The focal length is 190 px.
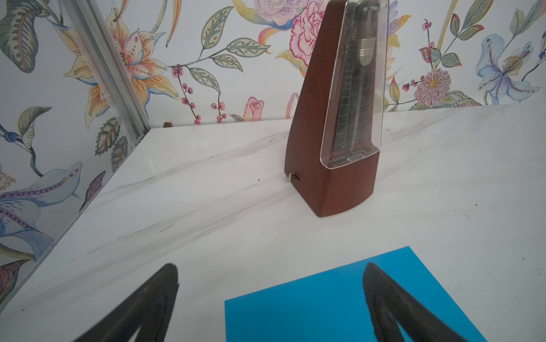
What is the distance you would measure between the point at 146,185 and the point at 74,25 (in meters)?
0.298

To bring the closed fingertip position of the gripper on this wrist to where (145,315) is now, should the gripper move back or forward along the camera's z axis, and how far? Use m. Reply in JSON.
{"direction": "back", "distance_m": 0.021}

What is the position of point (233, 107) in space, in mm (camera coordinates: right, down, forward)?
(-91, -134, 468)

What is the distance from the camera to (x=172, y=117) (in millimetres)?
468

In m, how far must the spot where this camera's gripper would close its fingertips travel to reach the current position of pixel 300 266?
0.113

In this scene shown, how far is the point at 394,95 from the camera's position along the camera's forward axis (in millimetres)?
486

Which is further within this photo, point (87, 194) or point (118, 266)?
point (87, 194)

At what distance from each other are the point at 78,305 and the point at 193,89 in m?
0.387

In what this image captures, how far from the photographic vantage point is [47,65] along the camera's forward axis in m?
0.287

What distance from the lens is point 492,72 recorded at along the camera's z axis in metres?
0.475

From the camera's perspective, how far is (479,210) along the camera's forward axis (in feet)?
0.777

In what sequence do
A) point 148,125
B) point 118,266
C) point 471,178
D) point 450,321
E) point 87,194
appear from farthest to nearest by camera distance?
point 148,125 > point 87,194 > point 471,178 > point 118,266 > point 450,321

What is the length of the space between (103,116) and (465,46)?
0.800 meters

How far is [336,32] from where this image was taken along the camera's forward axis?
0.535ft

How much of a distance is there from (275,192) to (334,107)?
0.134 m

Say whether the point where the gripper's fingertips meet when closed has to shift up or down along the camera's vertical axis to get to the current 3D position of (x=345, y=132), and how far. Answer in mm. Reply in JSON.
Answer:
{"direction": "up", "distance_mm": 83}

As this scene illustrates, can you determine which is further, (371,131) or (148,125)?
(148,125)

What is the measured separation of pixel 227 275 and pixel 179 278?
47 mm

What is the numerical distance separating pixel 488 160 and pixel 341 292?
33.7 cm

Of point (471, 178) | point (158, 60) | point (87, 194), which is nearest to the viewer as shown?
point (471, 178)

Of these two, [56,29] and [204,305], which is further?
[56,29]

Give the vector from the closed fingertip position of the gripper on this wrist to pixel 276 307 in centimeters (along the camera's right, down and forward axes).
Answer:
(0.6, 6.5, 7.5)

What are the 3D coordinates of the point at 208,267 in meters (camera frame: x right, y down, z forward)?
(-0.063, 0.097, 0.197)

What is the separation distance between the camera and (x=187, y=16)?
366 millimetres

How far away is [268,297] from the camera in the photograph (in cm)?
17.4

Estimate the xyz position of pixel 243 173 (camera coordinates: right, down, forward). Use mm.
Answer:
(-42, 11, 305)

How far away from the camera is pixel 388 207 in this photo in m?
0.245
